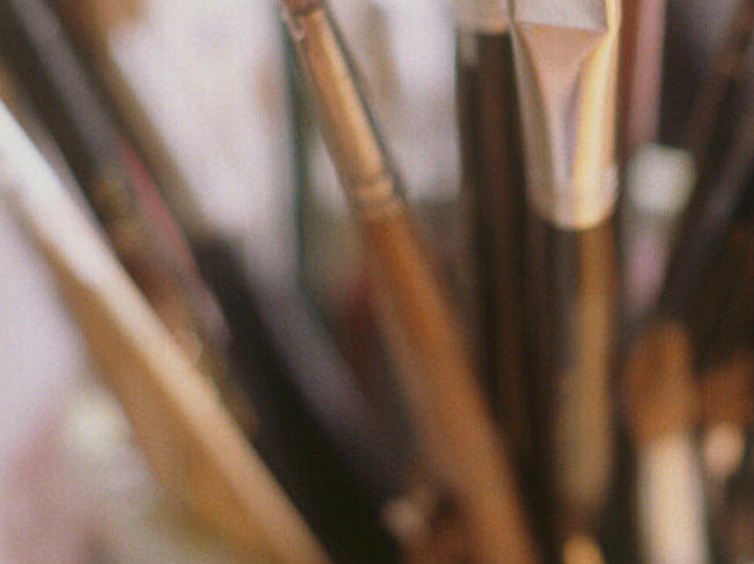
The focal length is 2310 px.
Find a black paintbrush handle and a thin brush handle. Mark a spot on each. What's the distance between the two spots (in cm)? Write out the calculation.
Black paintbrush handle: pixel (498, 237), depth ≈ 31.8 cm
Thin brush handle: pixel (422, 333), depth ≈ 31.5 cm
Offset in the image plane ≈ 1.7 cm
Depth offset = 31.8 − 31.5 = 0.3 cm
Straight-line distance = √(offset in the image plane² + depth offset²) = √(1.7² + 0.3²) = 1.7 cm
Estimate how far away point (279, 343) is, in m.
0.354
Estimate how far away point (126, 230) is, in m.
0.327
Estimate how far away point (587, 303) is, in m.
0.318
